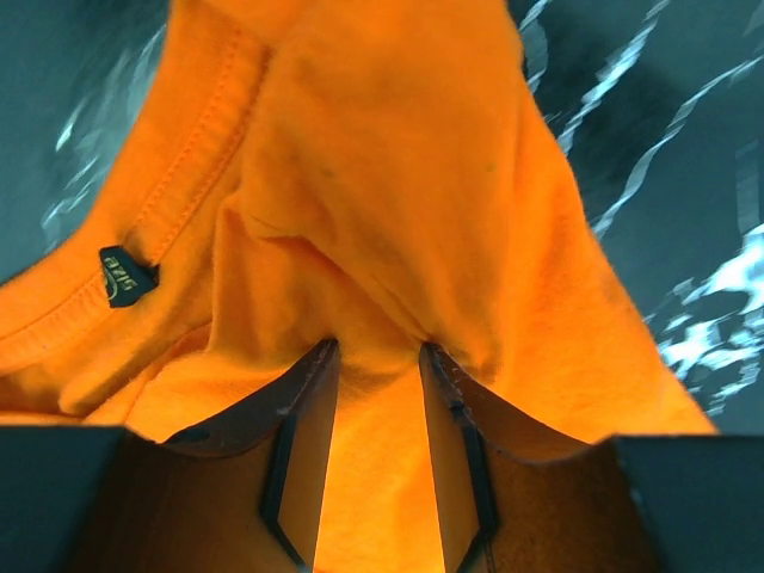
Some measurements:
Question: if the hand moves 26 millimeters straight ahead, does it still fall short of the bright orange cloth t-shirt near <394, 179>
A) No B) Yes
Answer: A

